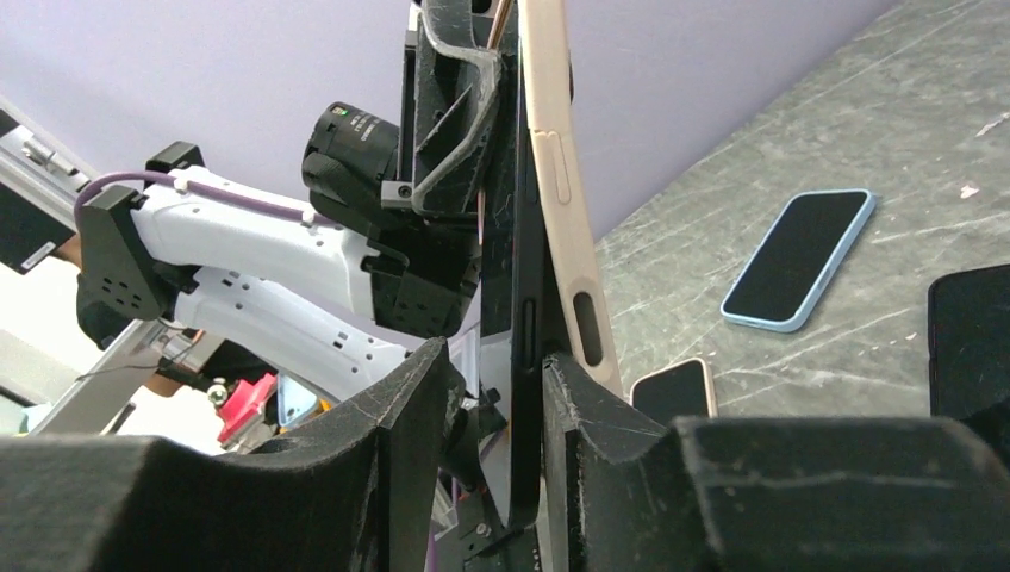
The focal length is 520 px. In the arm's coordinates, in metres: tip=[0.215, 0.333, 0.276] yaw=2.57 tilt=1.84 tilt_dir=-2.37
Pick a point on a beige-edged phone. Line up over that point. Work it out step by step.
Beige-edged phone: pixel (566, 255)
Spot straight below the gripper: (494, 348)
Gap right in the picture: about 0.036 m
Gap up in the picture: about -0.008 m (as if seen from straight overhead; perspective puts the point's pixel above the landing spot)
Picture right, in the arm's axes = (cos(yaw), sin(yaw)) = (cos(2.57), sin(2.57)) = (-0.841, 0.541)
Picture up, in the arm's axes = (-sin(yaw), cos(yaw)) = (-0.541, -0.841)
Move = gap right * picture right + gap up * picture up = 0.036 * (-0.841, 0.541) + (-0.008) * (-0.541, -0.841) = (-0.026, 0.026) m
New position = tip + move = (0.215, 0.333) + (-0.026, 0.026) = (0.189, 0.359) m
Distance to move = sqrt((-0.026)^2 + 0.026^2) = 0.037 m
Lined up to begin with (within 0.02 m)? 0.037 >= 0.02, so no
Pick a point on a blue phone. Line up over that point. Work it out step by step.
Blue phone: pixel (777, 291)
Spot straight below the gripper: (494, 348)
Gap right in the picture: about 0.089 m
Gap up in the picture: about 0.252 m
Picture right, in the arm's axes = (cos(yaw), sin(yaw)) = (cos(2.57), sin(2.57)) = (-0.841, 0.541)
Picture up, in the arm's axes = (-sin(yaw), cos(yaw)) = (-0.541, -0.841)
Move = gap right * picture right + gap up * picture up = 0.089 * (-0.841, 0.541) + 0.252 * (-0.541, -0.841) = (-0.211, -0.164) m
New position = tip + move = (0.215, 0.333) + (-0.211, -0.164) = (0.004, 0.169) m
Distance to move = sqrt((-0.211)^2 + (-0.164)^2) = 0.267 m
Lined up to begin with (within 0.02 m)? 0.267 >= 0.02, so no
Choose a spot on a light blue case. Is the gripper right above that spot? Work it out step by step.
Light blue case: pixel (787, 327)
Spot straight below the gripper: (494, 348)
Gap right in the picture: about 0.078 m
Gap up in the picture: about 0.215 m
Picture right, in the arm's axes = (cos(yaw), sin(yaw)) = (cos(2.57), sin(2.57)) = (-0.841, 0.541)
Picture up, in the arm's axes = (-sin(yaw), cos(yaw)) = (-0.541, -0.841)
Move = gap right * picture right + gap up * picture up = 0.078 * (-0.841, 0.541) + 0.215 * (-0.541, -0.841) = (-0.182, -0.139) m
New position = tip + move = (0.215, 0.333) + (-0.182, -0.139) = (0.033, 0.194) m
Distance to move = sqrt((-0.182)^2 + (-0.139)^2) = 0.229 m
Lined up (within 0.02 m)? 0.229 >= 0.02, so no
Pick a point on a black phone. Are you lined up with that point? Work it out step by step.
Black phone: pixel (970, 294)
Spot straight below the gripper: (494, 348)
Gap right in the picture: about 0.175 m
Gap up in the picture: about 0.157 m
Picture right, in the arm's axes = (cos(yaw), sin(yaw)) = (cos(2.57), sin(2.57)) = (-0.841, 0.541)
Picture up, in the arm's axes = (-sin(yaw), cos(yaw)) = (-0.541, -0.841)
Move = gap right * picture right + gap up * picture up = 0.175 * (-0.841, 0.541) + 0.157 * (-0.541, -0.841) = (-0.232, -0.037) m
New position = tip + move = (0.215, 0.333) + (-0.232, -0.037) = (-0.017, 0.296) m
Distance to move = sqrt((-0.232)^2 + (-0.037)^2) = 0.235 m
Lined up (within 0.02 m)? 0.235 >= 0.02, so no
